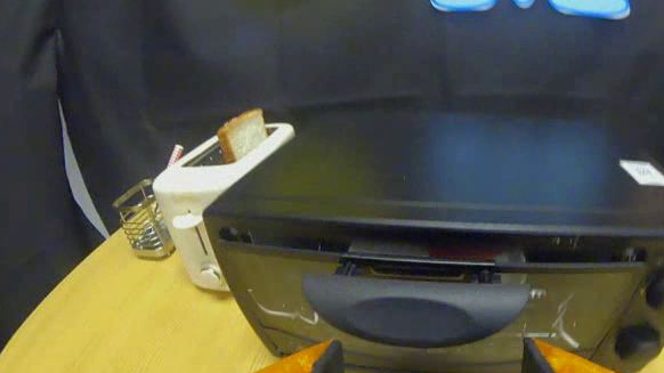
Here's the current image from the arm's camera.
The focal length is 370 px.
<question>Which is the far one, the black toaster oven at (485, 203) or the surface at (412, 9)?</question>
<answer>The surface at (412, 9).</answer>
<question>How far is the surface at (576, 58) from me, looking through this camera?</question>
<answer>Approximately 54.9 cm.</answer>
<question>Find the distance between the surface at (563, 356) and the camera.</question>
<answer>Approximately 10.5 cm.</answer>
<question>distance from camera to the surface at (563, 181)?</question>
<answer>Approximately 21.1 cm.</answer>
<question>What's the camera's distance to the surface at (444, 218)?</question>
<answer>Approximately 18.9 cm.</answer>
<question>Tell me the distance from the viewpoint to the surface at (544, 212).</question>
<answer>Approximately 18.0 cm.</answer>
